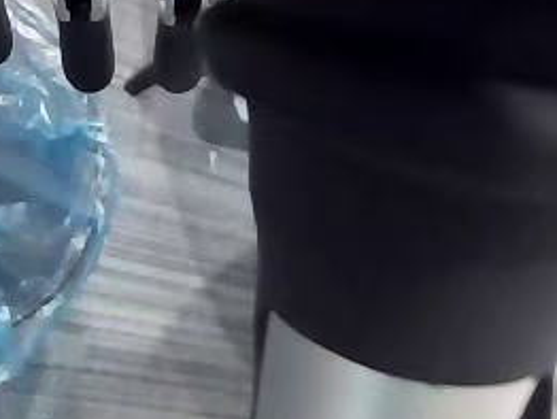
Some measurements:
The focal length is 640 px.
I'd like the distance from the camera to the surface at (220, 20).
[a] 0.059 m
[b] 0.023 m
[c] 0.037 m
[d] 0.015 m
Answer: a
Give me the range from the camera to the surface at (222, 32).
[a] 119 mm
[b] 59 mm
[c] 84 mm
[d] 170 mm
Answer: b
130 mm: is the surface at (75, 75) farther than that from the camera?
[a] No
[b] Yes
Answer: b
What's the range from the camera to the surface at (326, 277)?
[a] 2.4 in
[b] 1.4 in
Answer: a
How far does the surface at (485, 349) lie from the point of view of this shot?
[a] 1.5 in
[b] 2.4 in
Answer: b
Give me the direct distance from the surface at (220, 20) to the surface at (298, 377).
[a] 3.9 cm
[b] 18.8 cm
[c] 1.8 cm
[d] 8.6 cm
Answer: a
